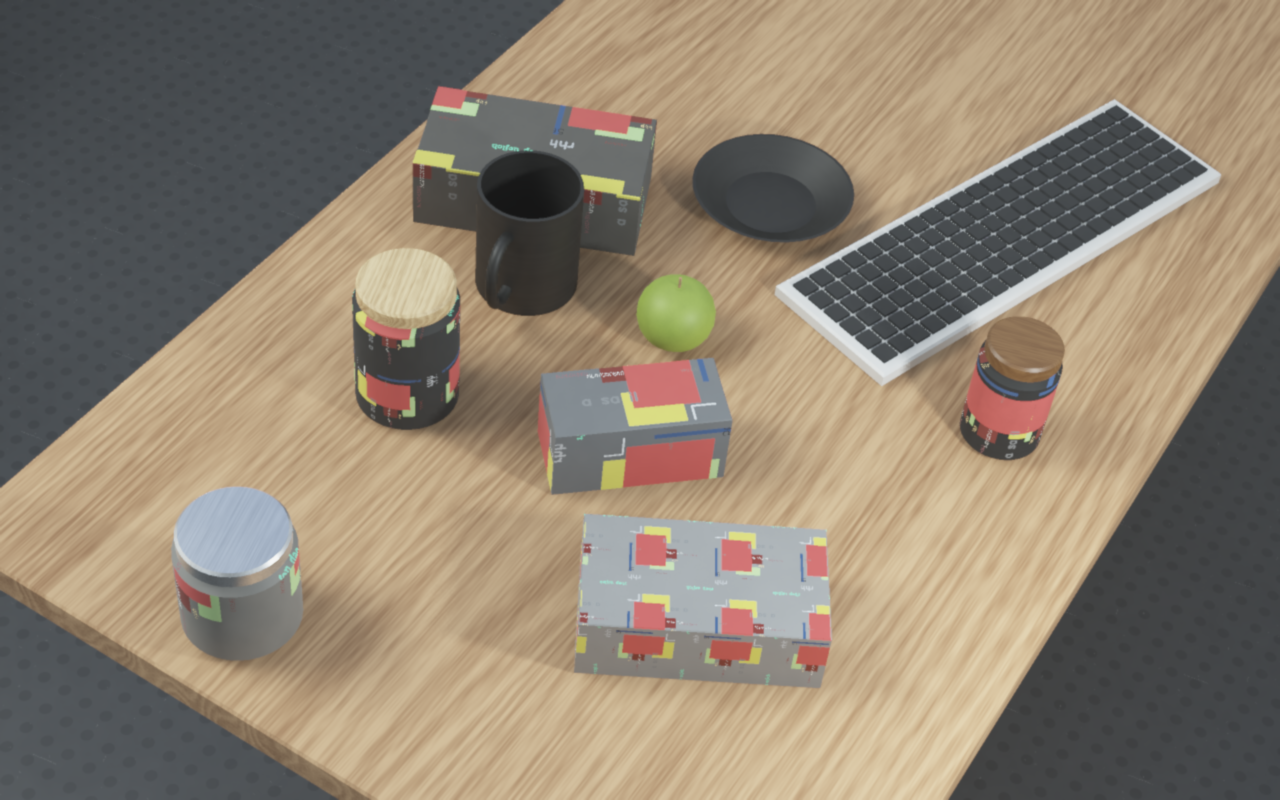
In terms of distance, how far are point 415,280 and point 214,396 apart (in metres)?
0.20

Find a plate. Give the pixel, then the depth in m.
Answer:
[773,188], 1.842 m

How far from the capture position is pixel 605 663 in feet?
4.81

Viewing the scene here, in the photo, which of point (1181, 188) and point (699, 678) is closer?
point (699, 678)

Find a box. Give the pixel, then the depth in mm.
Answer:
(633,425), 1551 mm

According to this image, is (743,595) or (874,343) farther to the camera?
(874,343)

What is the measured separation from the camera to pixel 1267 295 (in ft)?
8.98

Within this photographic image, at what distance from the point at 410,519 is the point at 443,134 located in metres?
0.37

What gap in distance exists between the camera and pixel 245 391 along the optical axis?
1.64 meters

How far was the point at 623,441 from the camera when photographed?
155.6 centimetres

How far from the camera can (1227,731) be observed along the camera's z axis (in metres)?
2.26

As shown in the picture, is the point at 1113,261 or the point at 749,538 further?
the point at 1113,261

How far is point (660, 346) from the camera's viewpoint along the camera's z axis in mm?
1678

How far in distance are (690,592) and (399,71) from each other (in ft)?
5.32

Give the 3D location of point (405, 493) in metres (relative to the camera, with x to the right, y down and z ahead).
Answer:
(-0.178, 0.071, 1.577)

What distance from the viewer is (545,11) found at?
3.04m

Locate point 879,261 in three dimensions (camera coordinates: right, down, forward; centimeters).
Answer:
(20.4, -11.8, 176.8)

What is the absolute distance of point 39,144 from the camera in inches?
108.59

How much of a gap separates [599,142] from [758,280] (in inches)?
7.08
